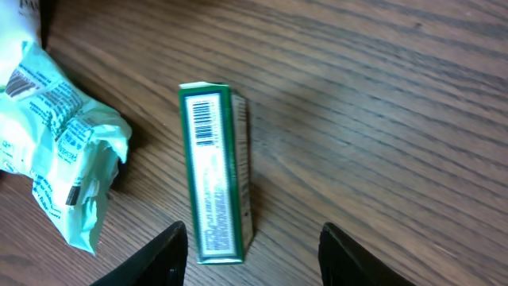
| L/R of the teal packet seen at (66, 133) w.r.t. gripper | left |
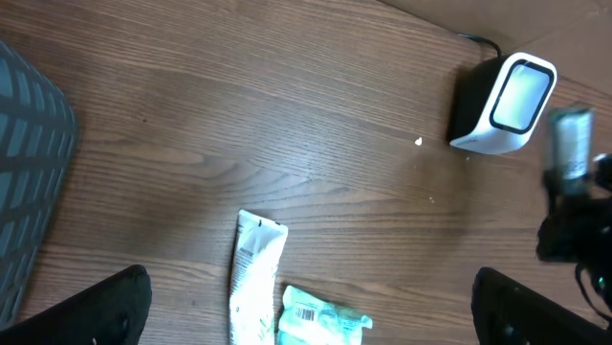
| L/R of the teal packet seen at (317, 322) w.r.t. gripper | right |
